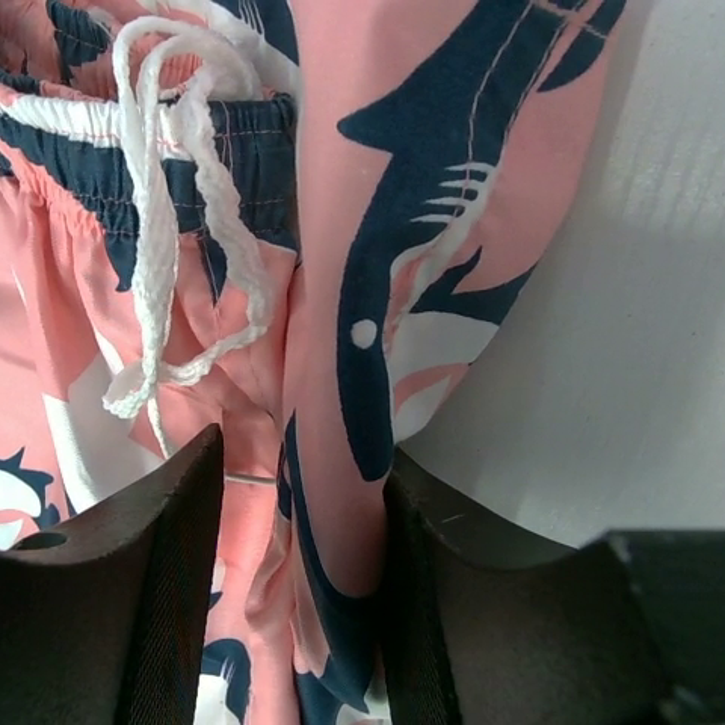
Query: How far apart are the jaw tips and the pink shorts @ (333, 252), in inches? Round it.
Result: 2 inches
